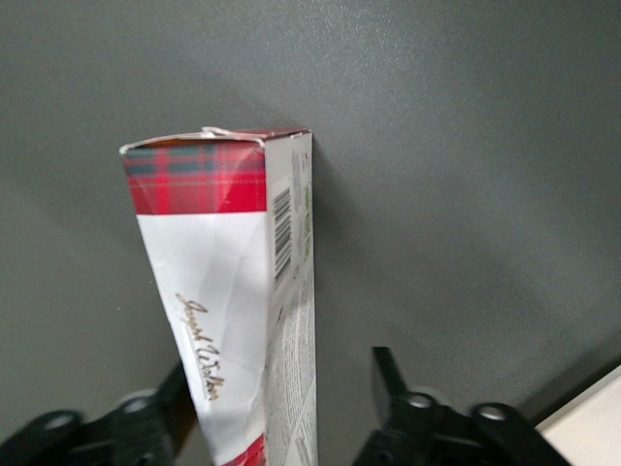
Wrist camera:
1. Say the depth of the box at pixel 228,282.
Around 100 mm.
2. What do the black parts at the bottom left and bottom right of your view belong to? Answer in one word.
Gripper
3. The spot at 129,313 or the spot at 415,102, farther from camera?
The spot at 129,313, it's more distant.
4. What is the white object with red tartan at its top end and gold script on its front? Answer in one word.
Box
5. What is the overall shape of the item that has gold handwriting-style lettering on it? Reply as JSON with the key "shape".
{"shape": "cuboid"}
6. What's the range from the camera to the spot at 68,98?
Roughly 203 mm.
